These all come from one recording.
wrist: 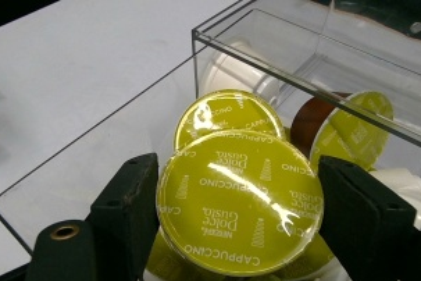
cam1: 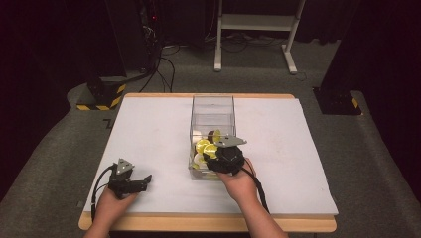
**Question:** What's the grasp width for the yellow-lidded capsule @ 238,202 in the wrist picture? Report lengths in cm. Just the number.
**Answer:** 4.8

